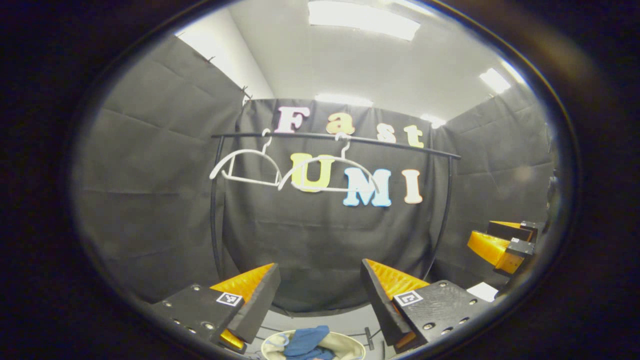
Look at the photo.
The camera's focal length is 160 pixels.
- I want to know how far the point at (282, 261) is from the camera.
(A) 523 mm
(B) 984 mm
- B
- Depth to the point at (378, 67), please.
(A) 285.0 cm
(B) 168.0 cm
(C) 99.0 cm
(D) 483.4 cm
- B
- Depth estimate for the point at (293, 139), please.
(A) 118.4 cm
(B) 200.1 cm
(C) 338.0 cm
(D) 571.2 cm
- A
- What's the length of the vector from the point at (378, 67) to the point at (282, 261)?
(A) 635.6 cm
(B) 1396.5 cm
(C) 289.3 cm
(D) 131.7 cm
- C
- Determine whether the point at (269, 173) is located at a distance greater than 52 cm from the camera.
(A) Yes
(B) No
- A
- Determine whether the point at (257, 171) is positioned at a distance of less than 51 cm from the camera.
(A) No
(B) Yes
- A
